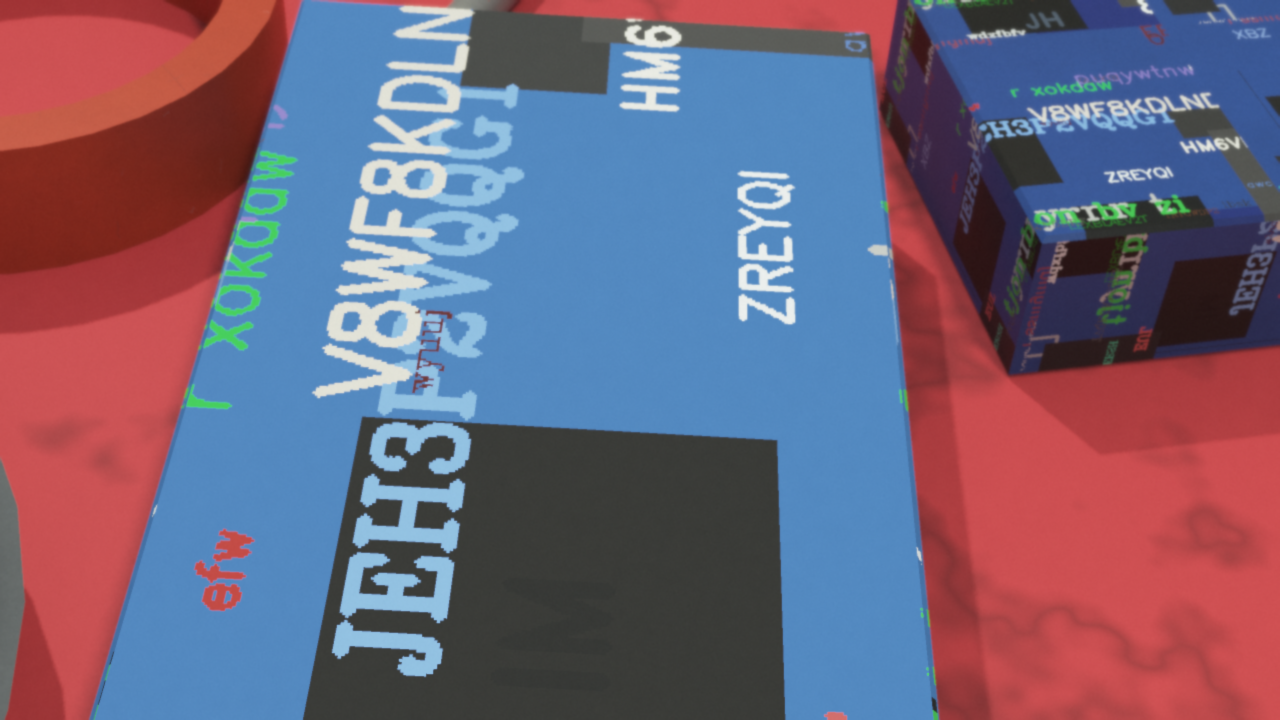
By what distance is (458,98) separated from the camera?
278mm

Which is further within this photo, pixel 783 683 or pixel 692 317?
pixel 692 317

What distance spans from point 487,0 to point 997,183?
10.9 cm

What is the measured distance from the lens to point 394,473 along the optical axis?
22.3cm

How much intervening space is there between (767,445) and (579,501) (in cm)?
2.5

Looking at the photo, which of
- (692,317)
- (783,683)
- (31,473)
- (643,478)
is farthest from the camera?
(31,473)

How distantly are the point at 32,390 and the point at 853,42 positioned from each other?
13.6cm

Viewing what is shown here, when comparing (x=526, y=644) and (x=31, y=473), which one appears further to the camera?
(x=31, y=473)

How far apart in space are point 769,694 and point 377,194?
9.7 centimetres

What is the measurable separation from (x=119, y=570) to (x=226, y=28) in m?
0.098

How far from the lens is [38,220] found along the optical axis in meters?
0.292

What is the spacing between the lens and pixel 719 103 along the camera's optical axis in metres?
0.280

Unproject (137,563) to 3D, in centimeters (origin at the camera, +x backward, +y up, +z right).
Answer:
(-21.2, -2.3, -5.7)

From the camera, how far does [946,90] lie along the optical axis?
30.4cm

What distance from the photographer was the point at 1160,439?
28.3 centimetres

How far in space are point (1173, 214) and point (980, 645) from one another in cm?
7.3

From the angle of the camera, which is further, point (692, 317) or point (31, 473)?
point (31, 473)

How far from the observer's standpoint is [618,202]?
26.2 centimetres

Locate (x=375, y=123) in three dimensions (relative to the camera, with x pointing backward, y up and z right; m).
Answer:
(-0.272, 0.034, -0.038)

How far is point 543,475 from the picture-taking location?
224 millimetres

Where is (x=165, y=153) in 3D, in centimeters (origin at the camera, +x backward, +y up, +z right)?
(-29.7, 3.3, -7.5)

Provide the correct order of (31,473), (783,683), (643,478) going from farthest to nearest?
(31,473) → (643,478) → (783,683)

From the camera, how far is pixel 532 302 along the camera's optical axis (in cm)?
24.6
